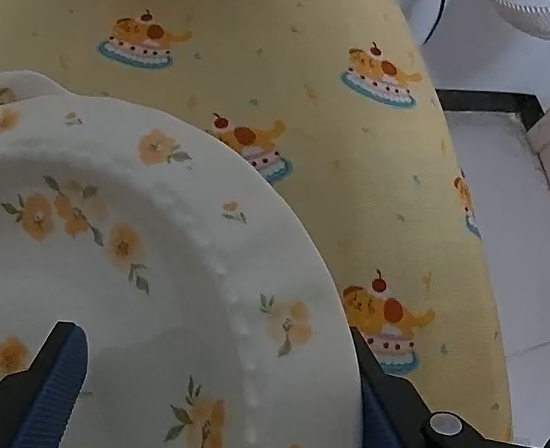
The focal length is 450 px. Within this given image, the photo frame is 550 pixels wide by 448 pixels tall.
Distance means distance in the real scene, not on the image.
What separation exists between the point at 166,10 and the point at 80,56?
0.164 feet

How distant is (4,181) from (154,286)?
0.203ft

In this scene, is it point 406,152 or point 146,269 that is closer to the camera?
point 146,269

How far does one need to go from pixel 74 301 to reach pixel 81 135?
53mm

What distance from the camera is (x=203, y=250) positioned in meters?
0.111

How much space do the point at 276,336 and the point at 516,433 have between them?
3.490ft

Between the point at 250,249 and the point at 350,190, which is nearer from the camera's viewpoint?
the point at 250,249

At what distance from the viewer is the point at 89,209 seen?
0.419 ft

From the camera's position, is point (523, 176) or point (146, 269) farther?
point (523, 176)

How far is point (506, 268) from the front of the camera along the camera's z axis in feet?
3.246

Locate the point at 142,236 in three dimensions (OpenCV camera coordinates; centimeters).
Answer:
(-3.8, 0.4, 12.4)

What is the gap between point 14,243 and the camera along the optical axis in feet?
0.443

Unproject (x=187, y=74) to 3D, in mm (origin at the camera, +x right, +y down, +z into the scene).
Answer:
(-38, -67, 191)

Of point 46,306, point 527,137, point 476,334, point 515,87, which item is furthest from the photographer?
point 527,137

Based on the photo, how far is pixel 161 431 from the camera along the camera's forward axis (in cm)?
11.7

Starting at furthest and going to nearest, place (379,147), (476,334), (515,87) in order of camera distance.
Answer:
1. (515,87)
2. (379,147)
3. (476,334)

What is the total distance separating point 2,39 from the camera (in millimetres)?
187

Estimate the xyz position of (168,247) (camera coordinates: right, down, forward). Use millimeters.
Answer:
(-29, 6, 119)

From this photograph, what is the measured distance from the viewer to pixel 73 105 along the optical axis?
0.426ft

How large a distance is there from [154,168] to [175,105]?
7.3 cm

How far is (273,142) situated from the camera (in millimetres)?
184

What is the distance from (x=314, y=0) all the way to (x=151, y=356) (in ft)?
0.632

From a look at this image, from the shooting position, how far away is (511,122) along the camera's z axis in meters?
1.135
